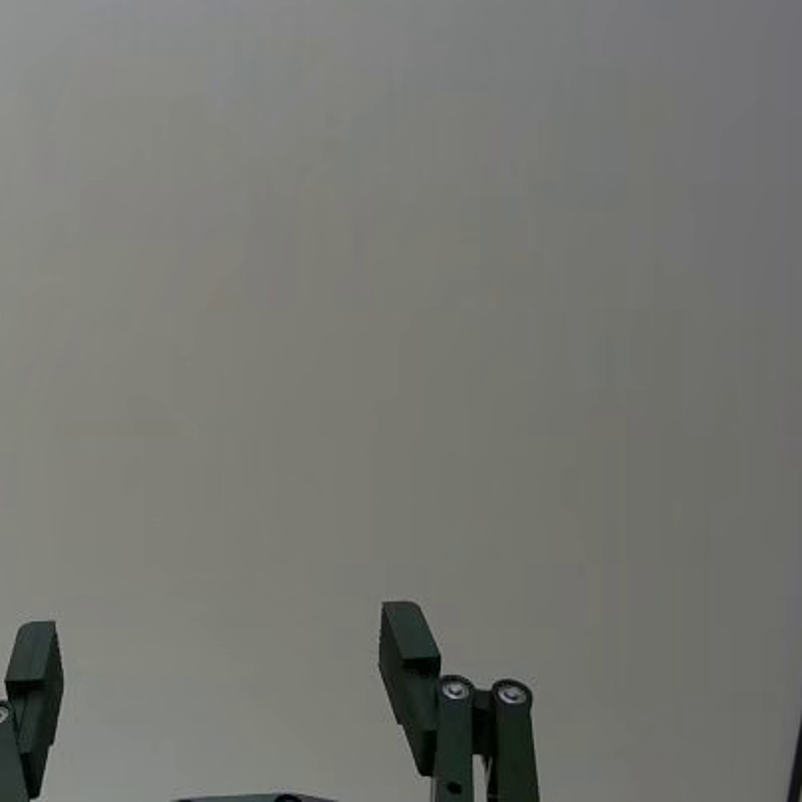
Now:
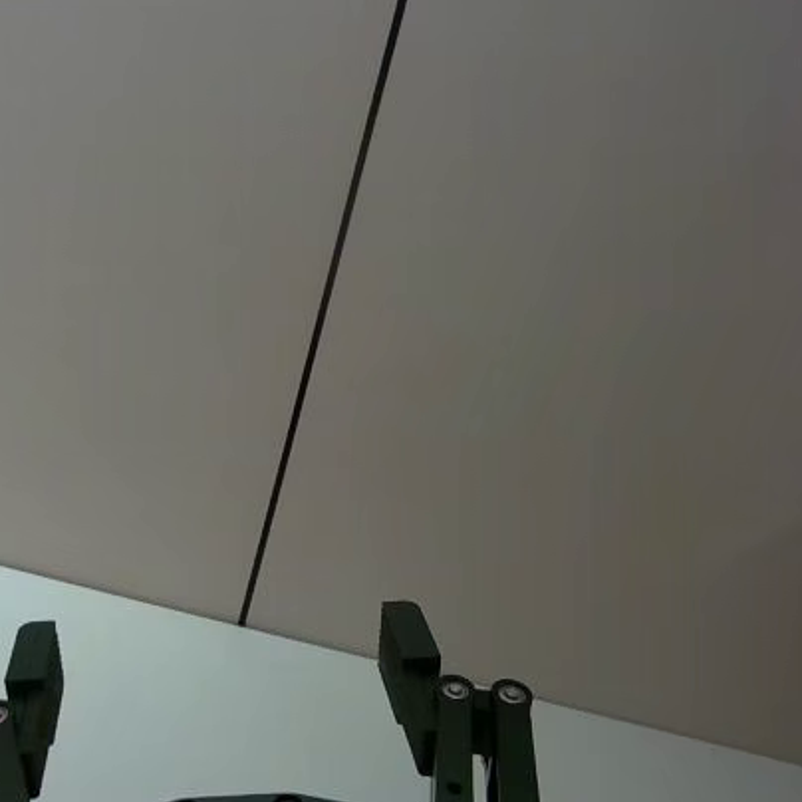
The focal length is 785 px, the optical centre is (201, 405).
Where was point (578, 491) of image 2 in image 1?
out of view
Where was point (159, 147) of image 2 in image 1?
[561, 359]
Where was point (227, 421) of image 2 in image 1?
[701, 715]
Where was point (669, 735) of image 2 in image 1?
out of view
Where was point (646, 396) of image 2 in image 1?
out of view
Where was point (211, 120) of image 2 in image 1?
[636, 312]
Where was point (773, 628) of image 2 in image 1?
out of view
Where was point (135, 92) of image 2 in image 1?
[518, 294]
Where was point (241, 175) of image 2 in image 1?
[690, 378]
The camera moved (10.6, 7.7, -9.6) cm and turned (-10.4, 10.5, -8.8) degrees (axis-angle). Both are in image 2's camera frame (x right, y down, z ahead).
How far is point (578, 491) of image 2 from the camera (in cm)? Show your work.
Same point in image 1: out of view, so can't triangulate
Estimated depth ≈ 43.0 cm
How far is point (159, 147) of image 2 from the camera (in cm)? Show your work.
Same point in image 1: (561, 359)
Lens distortion: small
With the camera's turn undone = (561, 359) rotated by (10.4, -10.5, 8.8) degrees = (418, 264)
Parallax in x = 418 - 159 = 259 px
Pixels from centre = 418 - 201 = 217 px
Depth = (focal length · move right - pixels from centre · move ahead) / parallax = (785 · 10.6 - 217 · (-9.6)) / 259 = (8321 - (-2083.2)) / 259 = 10404.2 / 259 = 40.2 cm
